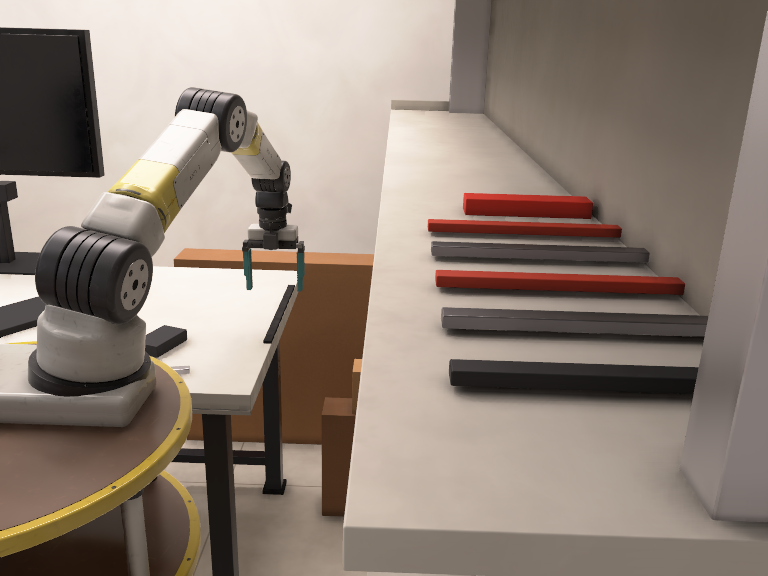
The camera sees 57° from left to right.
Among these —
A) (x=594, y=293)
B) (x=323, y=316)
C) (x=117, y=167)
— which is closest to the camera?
(x=594, y=293)

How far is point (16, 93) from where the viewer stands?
1961 mm

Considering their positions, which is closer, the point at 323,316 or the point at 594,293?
the point at 594,293

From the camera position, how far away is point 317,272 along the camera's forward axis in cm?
240.3

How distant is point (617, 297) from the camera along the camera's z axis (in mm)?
867

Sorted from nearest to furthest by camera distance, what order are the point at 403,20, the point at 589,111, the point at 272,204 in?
the point at 589,111
the point at 272,204
the point at 403,20

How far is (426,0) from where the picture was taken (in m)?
3.360

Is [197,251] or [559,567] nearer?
[559,567]

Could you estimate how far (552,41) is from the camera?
1.651m

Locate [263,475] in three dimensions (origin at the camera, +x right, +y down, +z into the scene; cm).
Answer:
(-41.1, 64.0, 243.6)

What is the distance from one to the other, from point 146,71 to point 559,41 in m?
2.518

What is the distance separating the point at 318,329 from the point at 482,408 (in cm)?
190.0

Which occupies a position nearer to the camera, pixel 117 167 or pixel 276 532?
pixel 276 532

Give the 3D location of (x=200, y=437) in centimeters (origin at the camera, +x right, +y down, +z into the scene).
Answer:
(-67.5, 55.0, 262.6)

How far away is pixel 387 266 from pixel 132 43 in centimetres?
300.7

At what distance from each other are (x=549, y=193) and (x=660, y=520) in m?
1.047

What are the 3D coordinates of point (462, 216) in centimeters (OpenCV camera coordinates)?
(13.6, -12.4, 123.7)

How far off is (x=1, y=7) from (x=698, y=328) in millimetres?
3698

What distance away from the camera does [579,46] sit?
1.402m

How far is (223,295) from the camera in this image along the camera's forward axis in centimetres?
196.5

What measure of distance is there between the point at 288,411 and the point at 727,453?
7.324 ft

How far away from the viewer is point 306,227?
3.740m

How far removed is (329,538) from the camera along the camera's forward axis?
2.141 meters
